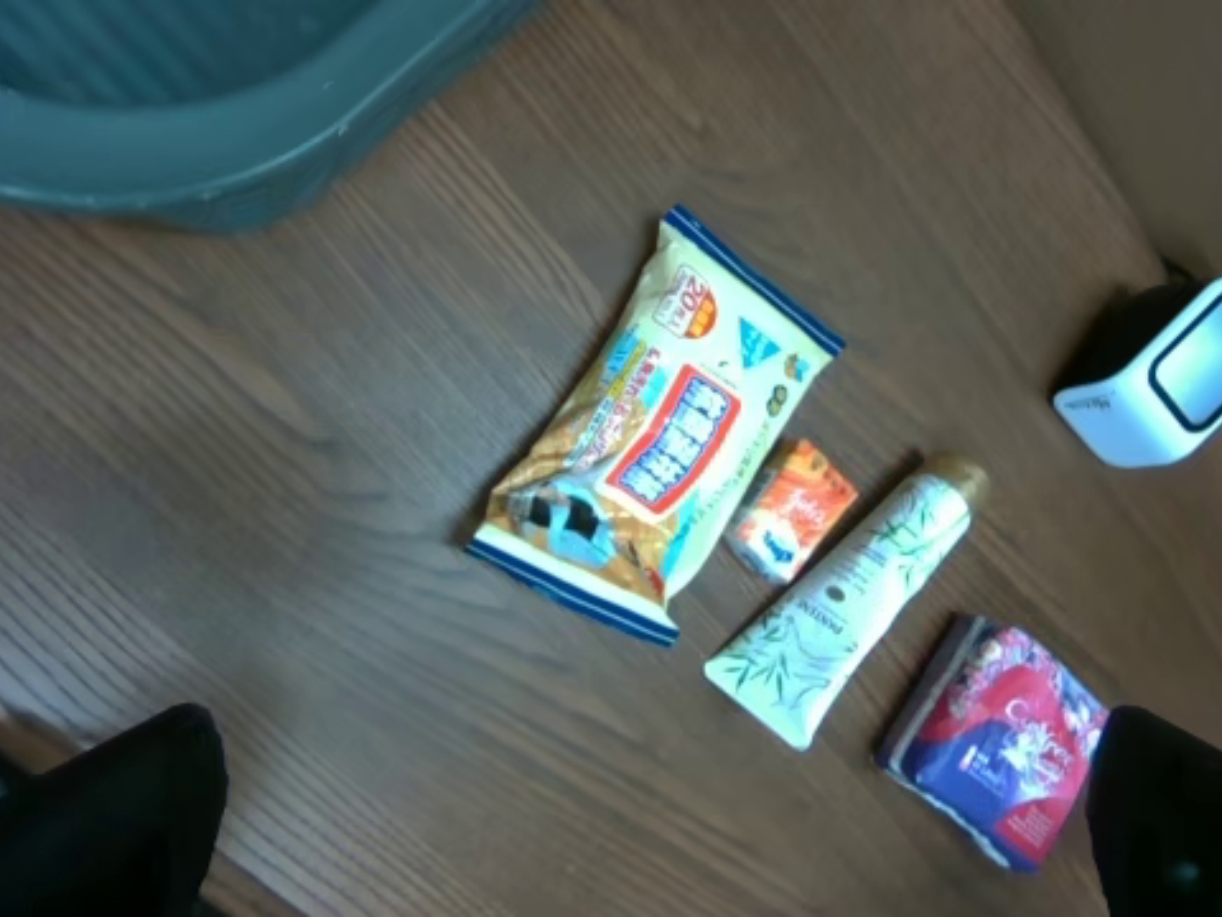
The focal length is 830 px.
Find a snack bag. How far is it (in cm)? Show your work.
Pixel: (614, 505)
Edge pixels: (563, 602), (752, 270)
Size in pixels = √((752 − 563)² + (602 − 270)²) = 382 px
Actual size ≈ 21.7 cm
Depth = focal length × actual size ÷ size in pixels = 830 × 21.7 ÷ 382 = 47.1 cm
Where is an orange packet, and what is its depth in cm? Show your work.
Pixel: (800, 500)
Edge pixels: (746, 565), (827, 460)
Size in pixels = √((827 − 746)² + (565 − 460)²) = 133 px
Actual size ≈ 8.1 cm
Depth = focal length × actual size ÷ size in pixels = 830 × 8.1 ÷ 133 = 50.5 cm
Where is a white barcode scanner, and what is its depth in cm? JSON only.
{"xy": [1179, 355], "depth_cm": 55.0}
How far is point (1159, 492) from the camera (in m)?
0.653
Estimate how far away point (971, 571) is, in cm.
58.4
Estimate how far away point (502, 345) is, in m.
0.454
